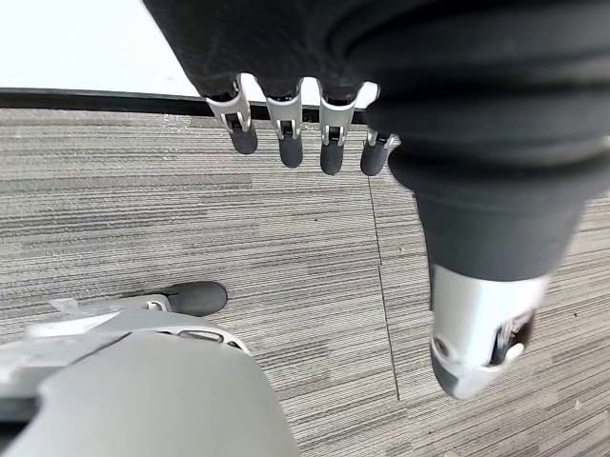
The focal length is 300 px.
Seen from the camera, the spot at (x=109, y=162) lies at a depth of 21 in.
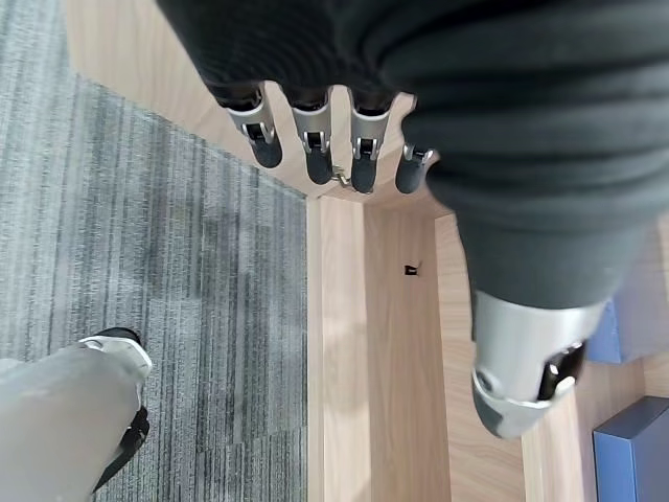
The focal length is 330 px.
Seen from the camera, the spot at (x=58, y=175) lies at a depth of 19 in.
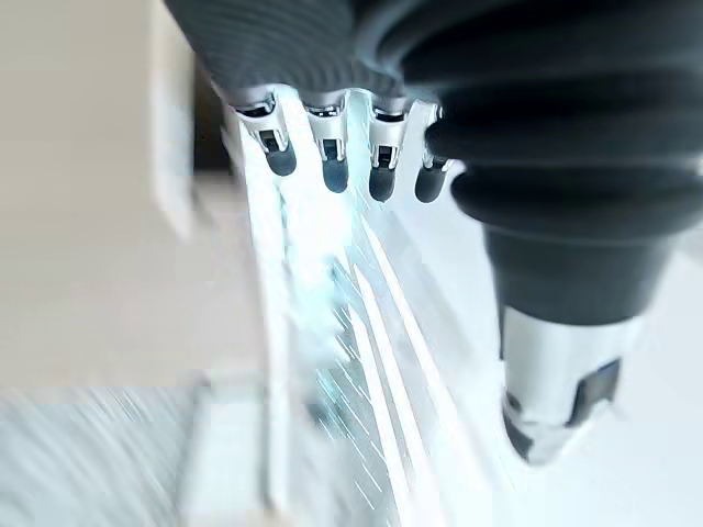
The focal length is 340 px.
Seen from the camera, the spot at (x=348, y=76) lies at a depth of 3 in.
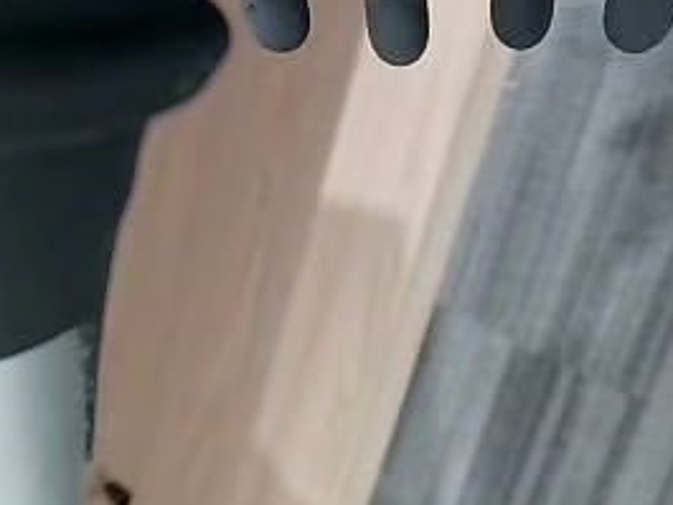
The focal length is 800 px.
Seen from the camera, the spot at (x=516, y=300) lies at a depth of 27 in.
